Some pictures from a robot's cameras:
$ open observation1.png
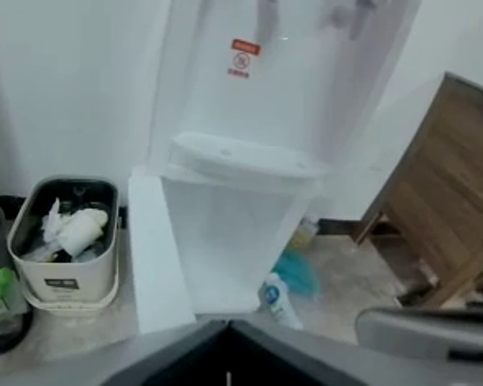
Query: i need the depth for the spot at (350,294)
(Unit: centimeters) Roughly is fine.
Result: 75 centimeters
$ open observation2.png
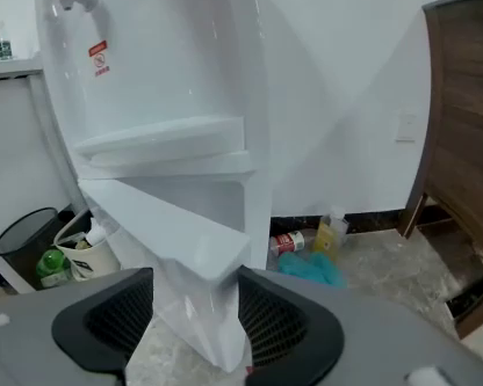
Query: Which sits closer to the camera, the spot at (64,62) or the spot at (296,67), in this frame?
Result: The spot at (64,62)
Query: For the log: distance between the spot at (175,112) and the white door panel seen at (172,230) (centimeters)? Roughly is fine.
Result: 14 centimeters
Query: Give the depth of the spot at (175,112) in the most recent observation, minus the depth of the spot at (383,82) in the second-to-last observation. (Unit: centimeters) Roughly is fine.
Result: -13 centimeters
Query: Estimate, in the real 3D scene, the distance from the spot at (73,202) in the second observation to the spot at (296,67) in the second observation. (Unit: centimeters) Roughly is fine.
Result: 93 centimeters
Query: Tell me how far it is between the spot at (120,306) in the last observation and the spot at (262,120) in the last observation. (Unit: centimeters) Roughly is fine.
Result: 17 centimeters
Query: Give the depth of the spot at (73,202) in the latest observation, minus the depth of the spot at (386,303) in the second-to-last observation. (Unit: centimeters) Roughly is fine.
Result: -23 centimeters
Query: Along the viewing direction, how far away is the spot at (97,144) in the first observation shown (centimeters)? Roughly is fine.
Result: 52 centimeters
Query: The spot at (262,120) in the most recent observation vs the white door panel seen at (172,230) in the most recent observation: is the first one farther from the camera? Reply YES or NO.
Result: YES
